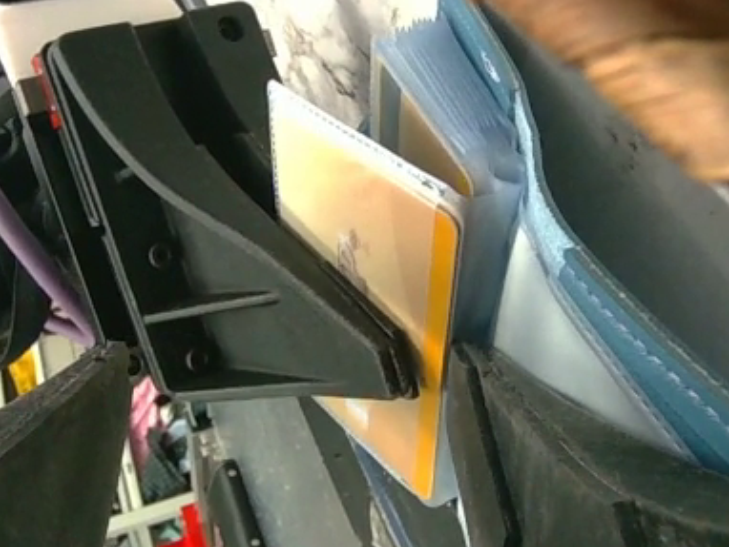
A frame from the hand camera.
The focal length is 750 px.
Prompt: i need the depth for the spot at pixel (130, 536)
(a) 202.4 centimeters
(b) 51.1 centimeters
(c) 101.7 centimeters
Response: a

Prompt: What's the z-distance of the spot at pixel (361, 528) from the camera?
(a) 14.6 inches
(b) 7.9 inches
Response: a

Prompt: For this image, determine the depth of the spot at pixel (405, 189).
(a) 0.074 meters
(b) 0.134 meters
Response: b

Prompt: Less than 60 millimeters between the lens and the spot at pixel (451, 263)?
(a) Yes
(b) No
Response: b

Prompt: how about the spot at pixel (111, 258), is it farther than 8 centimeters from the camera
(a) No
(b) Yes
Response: b

